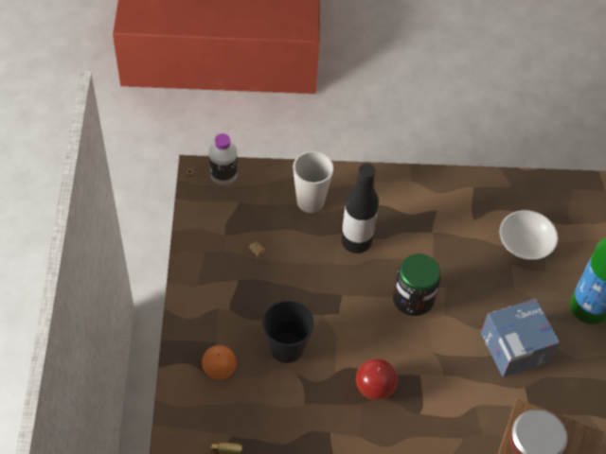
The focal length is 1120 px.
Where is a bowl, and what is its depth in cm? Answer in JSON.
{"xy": [528, 235], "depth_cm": 217.1}
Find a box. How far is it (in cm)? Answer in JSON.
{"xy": [519, 338], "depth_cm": 196.4}
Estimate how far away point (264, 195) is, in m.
2.203
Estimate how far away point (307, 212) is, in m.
2.185
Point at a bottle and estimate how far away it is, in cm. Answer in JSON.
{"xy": [361, 212], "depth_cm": 202.0}
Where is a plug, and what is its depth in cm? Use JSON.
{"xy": [226, 448], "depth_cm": 189.3}
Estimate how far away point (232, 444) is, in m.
1.899
